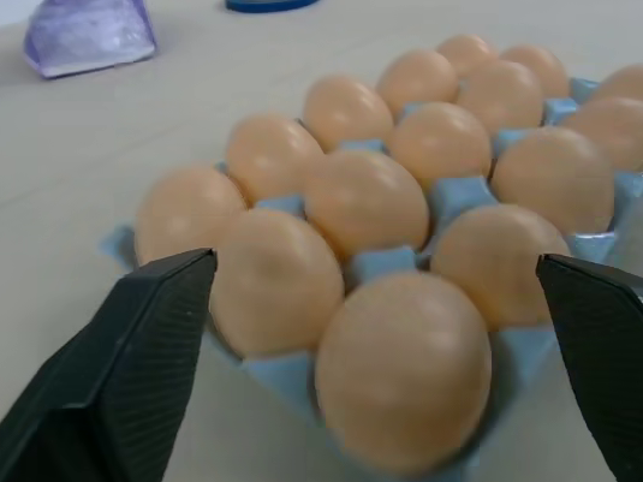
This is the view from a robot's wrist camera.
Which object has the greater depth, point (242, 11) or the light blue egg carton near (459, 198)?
point (242, 11)
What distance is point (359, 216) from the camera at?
14.9 cm
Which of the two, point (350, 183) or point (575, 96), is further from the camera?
point (575, 96)
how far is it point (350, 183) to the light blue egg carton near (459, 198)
4.1 cm
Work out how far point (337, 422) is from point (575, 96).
23.1 cm
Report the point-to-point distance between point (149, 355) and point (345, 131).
15.5 cm
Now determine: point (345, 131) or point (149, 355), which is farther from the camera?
point (345, 131)
